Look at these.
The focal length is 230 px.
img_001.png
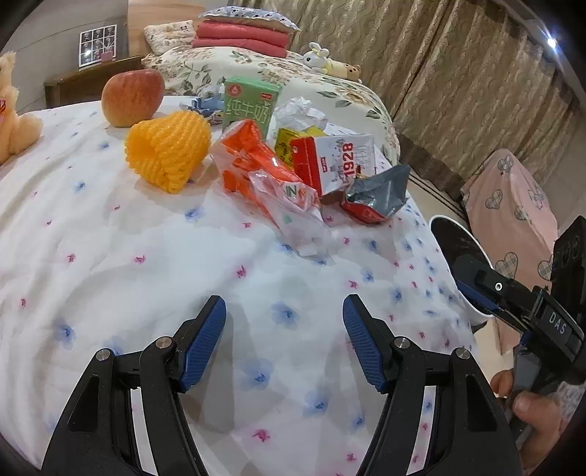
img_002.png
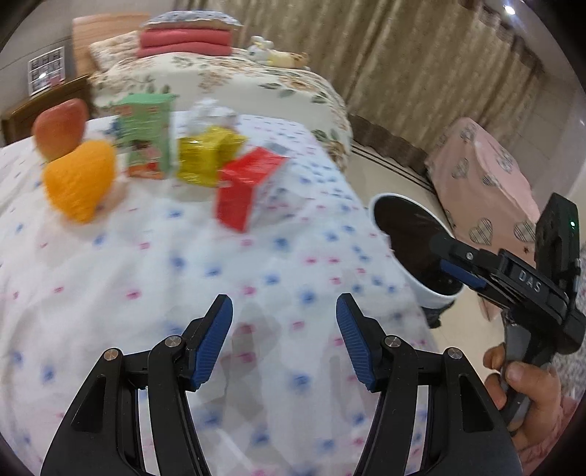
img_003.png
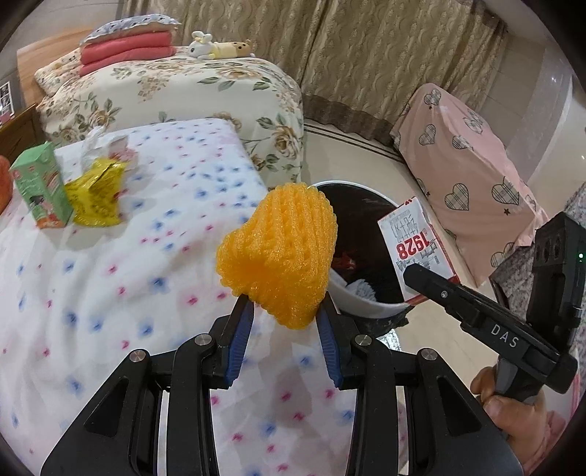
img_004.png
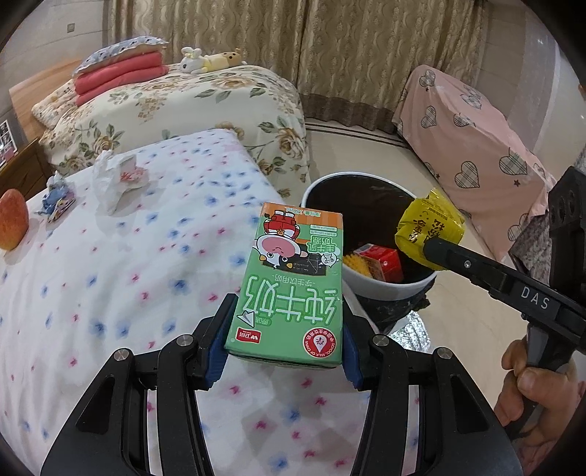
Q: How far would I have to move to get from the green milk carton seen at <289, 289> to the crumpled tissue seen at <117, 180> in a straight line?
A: ~22.4 cm
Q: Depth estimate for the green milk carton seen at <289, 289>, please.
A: ~10.0 cm
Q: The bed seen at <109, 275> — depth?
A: ~15.9 cm
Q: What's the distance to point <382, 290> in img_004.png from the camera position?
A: ~20.4 cm
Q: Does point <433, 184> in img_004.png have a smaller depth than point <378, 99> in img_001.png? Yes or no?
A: no
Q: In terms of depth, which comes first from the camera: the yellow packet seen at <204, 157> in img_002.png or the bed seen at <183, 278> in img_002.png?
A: the bed
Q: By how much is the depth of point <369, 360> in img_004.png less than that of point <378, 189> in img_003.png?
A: 123.2 cm
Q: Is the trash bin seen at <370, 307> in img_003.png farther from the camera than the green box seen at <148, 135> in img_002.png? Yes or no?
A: yes
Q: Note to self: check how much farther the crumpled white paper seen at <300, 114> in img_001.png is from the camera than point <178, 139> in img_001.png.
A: ~8.3 cm
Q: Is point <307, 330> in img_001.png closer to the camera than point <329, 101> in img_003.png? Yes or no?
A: yes
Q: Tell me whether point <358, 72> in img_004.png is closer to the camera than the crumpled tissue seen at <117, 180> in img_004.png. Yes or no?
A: no
